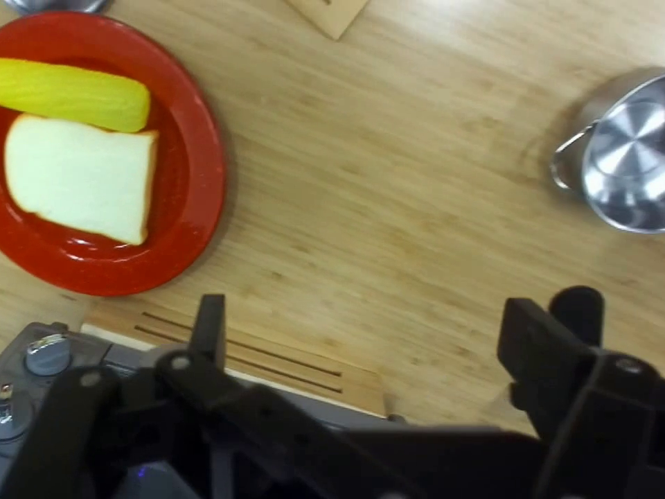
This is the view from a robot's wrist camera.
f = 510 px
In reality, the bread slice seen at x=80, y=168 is 5.4 inches wide.
